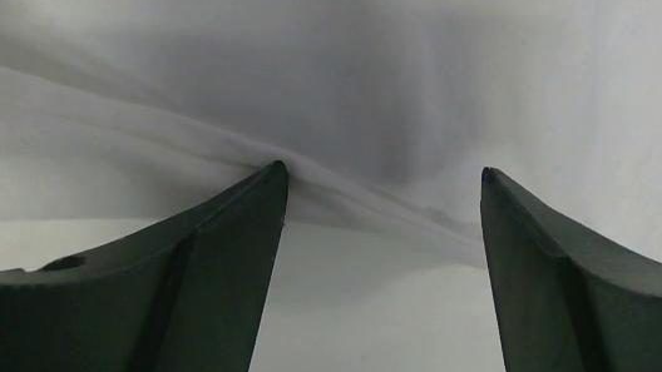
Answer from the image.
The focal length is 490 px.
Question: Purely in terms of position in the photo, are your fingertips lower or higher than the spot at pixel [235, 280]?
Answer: In the photo, the fingertips appear higher than the spot at pixel [235, 280].

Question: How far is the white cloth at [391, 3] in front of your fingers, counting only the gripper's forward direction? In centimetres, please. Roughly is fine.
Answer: 4 centimetres or so.

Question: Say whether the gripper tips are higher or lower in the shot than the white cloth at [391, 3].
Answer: The gripper tips are lower in the shot.

